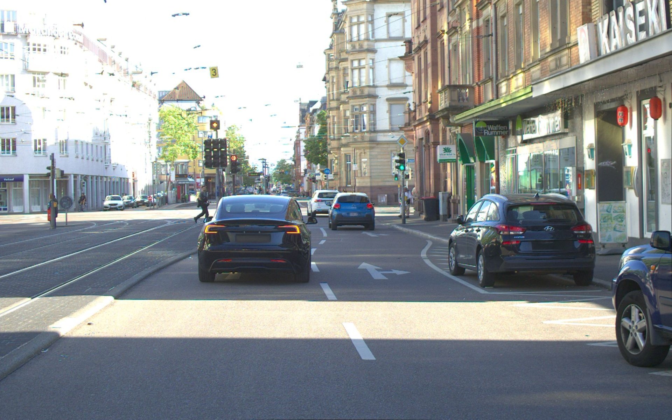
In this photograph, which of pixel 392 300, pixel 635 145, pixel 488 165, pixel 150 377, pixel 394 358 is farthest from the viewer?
pixel 488 165

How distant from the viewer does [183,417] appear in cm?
823

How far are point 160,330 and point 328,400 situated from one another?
472 centimetres

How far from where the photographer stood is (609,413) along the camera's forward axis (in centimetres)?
858

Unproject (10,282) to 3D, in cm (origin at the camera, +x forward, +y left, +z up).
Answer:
(1974, 532, -126)

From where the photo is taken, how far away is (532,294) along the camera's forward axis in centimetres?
1807

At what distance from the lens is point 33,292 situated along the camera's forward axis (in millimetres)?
17583

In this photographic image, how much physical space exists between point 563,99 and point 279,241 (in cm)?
1386

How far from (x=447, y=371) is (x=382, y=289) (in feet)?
27.2

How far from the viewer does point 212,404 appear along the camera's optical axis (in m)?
8.65

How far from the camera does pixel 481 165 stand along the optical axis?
155ft

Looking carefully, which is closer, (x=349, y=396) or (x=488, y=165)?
(x=349, y=396)

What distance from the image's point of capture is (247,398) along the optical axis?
8.97 m

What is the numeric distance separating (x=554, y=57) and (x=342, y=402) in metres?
25.5

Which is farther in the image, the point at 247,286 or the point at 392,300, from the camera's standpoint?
the point at 247,286

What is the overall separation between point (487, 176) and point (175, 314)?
1242 inches

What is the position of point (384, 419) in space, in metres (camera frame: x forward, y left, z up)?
(8.19, -0.34, -1.45)

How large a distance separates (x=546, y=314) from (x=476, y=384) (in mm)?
5828

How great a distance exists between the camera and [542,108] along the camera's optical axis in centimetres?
3357

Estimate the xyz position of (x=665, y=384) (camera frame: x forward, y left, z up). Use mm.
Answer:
(9888, -2735, -1465)

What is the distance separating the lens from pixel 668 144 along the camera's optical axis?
23522 mm

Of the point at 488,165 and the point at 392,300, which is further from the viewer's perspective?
the point at 488,165

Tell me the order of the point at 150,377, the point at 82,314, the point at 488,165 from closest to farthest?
the point at 150,377
the point at 82,314
the point at 488,165
